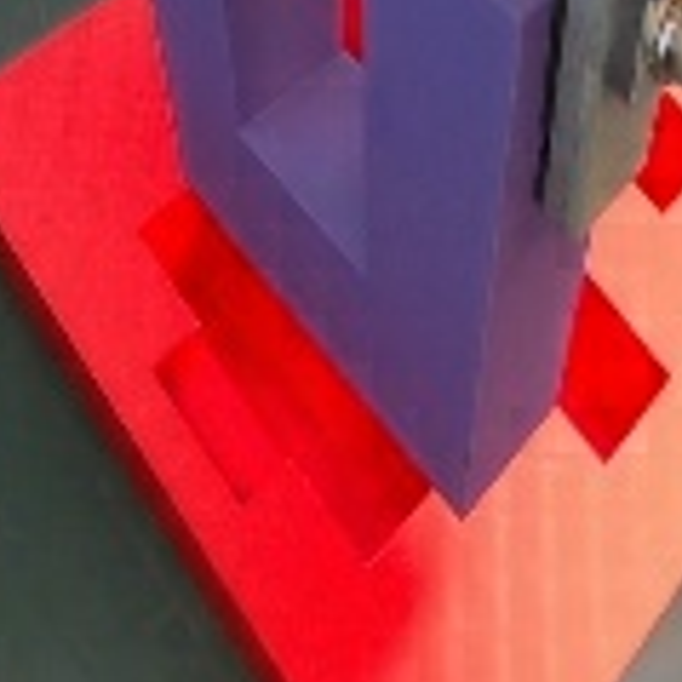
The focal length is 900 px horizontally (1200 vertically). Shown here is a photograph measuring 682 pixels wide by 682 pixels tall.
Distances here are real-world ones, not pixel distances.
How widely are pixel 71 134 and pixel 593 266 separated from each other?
0.549 ft

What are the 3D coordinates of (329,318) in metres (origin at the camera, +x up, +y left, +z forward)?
(0.004, 0.002, 0.196)

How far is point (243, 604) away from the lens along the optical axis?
241mm

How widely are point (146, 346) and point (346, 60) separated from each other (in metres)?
0.10

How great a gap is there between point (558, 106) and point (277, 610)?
0.15 m

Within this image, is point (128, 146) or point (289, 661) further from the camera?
point (128, 146)

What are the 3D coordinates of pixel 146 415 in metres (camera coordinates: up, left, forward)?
(-0.015, 0.053, 0.258)

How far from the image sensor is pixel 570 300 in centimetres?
16.7

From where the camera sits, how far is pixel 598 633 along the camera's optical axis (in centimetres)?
24.2

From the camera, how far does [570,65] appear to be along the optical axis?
11.6 centimetres

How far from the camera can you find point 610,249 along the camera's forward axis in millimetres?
286

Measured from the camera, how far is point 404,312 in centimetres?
16.7

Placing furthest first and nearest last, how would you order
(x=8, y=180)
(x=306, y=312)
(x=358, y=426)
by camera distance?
1. (x=358, y=426)
2. (x=8, y=180)
3. (x=306, y=312)

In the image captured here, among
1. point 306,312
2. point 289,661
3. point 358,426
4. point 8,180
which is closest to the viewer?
point 306,312

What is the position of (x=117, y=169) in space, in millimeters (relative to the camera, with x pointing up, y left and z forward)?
(40, 68, 285)

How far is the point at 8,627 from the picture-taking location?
28.8 centimetres

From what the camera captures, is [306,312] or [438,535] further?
[438,535]

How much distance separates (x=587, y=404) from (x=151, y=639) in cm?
15.5

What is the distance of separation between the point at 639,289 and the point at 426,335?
142 millimetres

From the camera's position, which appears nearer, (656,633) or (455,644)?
(455,644)

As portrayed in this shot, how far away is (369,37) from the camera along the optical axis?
137 mm

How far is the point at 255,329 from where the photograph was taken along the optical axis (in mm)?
317

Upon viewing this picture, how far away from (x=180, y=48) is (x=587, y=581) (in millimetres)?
150
